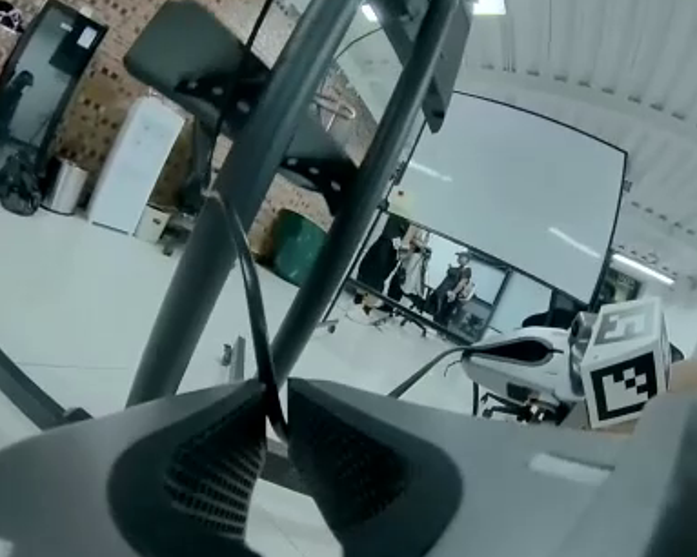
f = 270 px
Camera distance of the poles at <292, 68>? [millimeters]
around 205 millimetres

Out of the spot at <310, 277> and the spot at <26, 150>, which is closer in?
the spot at <310, 277>

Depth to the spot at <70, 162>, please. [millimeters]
around 940 millimetres

